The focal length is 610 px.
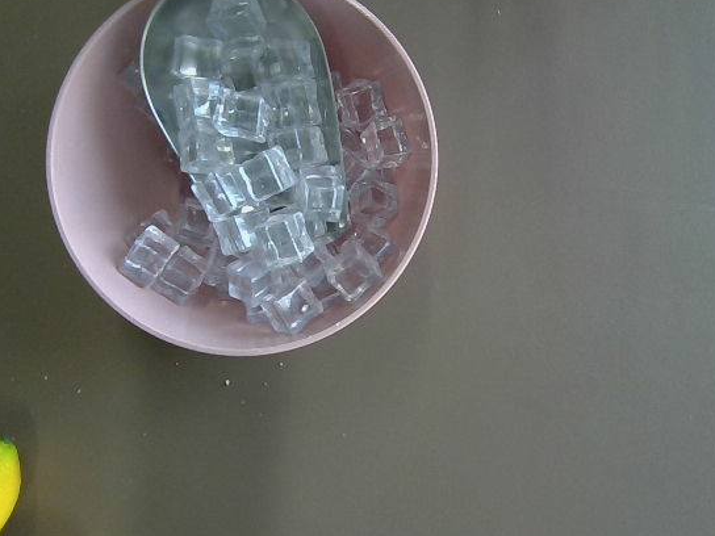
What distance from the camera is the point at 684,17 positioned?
0.39 meters

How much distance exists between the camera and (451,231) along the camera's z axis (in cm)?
39.9

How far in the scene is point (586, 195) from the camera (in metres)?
0.40

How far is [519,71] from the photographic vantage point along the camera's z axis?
398 mm

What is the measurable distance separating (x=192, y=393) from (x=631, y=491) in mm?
294

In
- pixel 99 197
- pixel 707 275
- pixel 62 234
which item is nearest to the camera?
pixel 62 234

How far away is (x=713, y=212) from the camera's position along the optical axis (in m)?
0.39

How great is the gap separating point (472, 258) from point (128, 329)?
232 millimetres

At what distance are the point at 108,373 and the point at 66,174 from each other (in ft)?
0.48

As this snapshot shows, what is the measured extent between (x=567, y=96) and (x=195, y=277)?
26.5 centimetres

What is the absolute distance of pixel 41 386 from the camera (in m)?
0.41

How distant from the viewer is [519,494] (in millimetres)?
397

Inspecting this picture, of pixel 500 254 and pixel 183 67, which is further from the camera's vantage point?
pixel 500 254

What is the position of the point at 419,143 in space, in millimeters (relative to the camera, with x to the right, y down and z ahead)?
(34, -68, 327)

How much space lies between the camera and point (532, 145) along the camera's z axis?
1.304 ft

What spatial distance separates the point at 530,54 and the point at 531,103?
0.03 meters

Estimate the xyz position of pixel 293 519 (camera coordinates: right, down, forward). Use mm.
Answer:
(-42, 165, 403)

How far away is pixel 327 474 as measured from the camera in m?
0.40

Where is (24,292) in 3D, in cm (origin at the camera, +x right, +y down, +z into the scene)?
(-22.1, 1.6, 41.1)

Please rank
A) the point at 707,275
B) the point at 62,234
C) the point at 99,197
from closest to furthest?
the point at 62,234 → the point at 99,197 → the point at 707,275

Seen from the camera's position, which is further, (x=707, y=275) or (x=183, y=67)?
(x=707, y=275)

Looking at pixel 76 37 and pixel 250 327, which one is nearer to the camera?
pixel 250 327

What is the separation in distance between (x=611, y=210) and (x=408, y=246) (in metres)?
0.17
